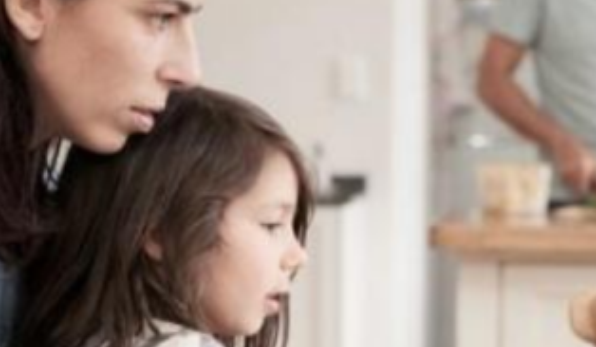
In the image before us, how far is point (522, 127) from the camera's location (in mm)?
4067

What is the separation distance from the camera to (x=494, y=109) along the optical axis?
13.7 ft

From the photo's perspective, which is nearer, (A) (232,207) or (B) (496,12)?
(A) (232,207)

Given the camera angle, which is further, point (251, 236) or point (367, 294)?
point (367, 294)

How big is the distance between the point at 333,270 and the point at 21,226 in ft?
11.3

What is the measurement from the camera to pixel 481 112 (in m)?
6.97

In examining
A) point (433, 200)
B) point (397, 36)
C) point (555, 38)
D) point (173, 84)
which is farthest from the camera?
point (433, 200)

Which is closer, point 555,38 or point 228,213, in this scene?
point 228,213

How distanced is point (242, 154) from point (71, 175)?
14 centimetres

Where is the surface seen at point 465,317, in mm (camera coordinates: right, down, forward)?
(294, 252, 3077)

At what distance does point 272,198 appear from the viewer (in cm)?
142

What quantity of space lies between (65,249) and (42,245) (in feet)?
0.06

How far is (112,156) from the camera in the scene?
1.42 metres

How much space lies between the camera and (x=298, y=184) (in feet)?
4.83

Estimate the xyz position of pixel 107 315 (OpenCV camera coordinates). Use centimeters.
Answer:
(-14, 10, 131)

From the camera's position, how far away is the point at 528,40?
421cm

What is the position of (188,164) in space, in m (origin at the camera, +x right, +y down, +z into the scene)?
(-0.09, -0.01, 1.39)

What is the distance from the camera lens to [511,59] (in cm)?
418

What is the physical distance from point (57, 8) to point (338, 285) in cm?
349

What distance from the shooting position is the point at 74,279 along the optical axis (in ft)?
4.50

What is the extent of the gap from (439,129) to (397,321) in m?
1.67

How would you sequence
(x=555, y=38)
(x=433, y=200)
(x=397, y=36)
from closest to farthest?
(x=555, y=38) < (x=397, y=36) < (x=433, y=200)

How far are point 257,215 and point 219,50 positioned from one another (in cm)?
391
